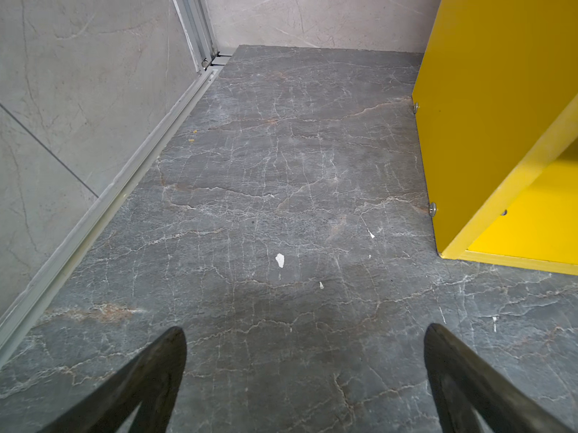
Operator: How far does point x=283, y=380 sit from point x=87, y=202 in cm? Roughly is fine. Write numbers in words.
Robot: Twenty-eight centimetres
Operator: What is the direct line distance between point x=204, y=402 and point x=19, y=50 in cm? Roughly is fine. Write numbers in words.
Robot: Twenty-nine centimetres
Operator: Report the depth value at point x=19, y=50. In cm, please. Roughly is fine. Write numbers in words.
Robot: Twenty-one centimetres
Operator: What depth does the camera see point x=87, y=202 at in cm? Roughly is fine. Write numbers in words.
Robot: Twenty-eight centimetres
